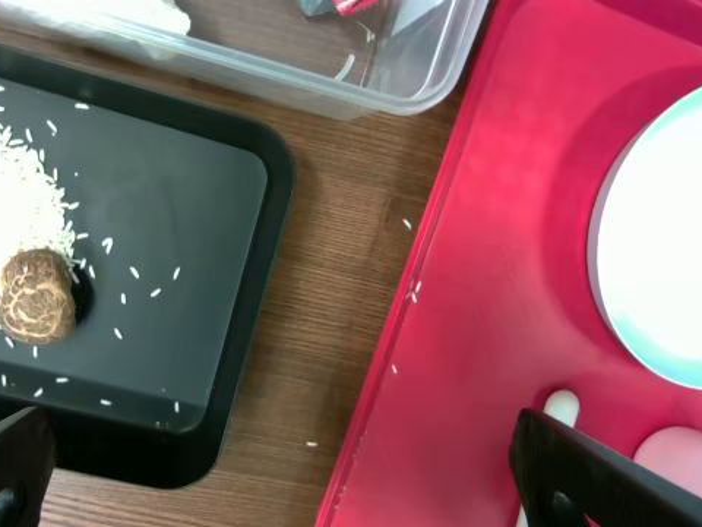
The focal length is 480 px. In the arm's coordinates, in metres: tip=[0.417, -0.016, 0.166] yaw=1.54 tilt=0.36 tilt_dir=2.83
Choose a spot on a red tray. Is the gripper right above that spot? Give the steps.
Red tray: at (497, 337)
Where the gripper would land: (252, 292)
Gap right in the image ≈ 0.149 m
Gap up in the image ≈ -0.030 m
Image right, in the arm's axes = (cos(yaw), sin(yaw)) = (cos(1.54), sin(1.54)) = (0.031, 1.000)
Image up, in the arm's axes = (-sin(yaw), cos(yaw)) = (-1.000, 0.031)
Move = gap right * image right + gap up * image up = 0.149 * (0.031, 1.000) + (-0.030) * (-1.000, 0.031) = (0.035, 0.148) m
Target = tip + move = (0.417, -0.016) + (0.035, 0.148) = (0.452, 0.132) m
Length of the move = sqrt(0.035^2 + 0.148^2) = 0.152 m
Lined up (within 0.02 m)? 0.152 >= 0.02, so no
